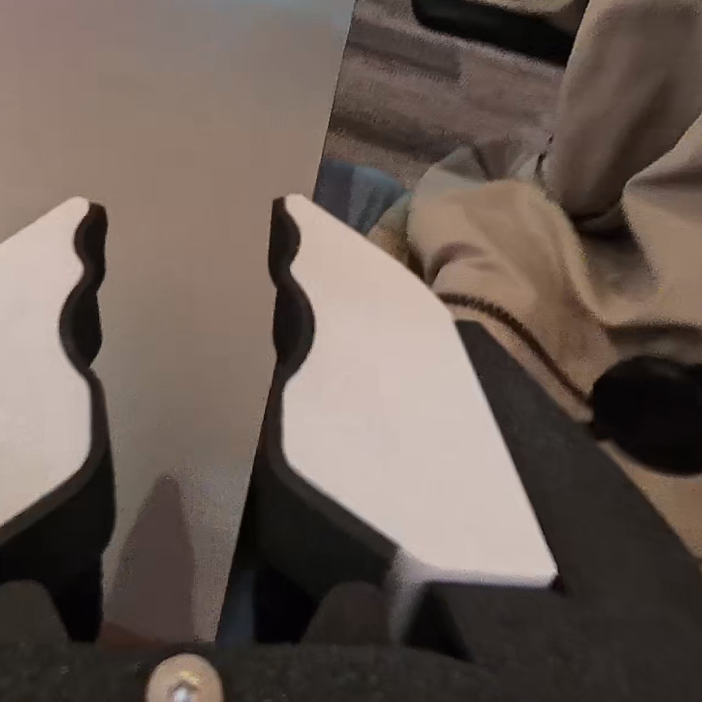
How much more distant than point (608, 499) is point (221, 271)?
6 in.

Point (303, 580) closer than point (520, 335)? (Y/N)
Y.

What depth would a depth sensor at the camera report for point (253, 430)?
8 in.

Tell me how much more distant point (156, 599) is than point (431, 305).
3 in.

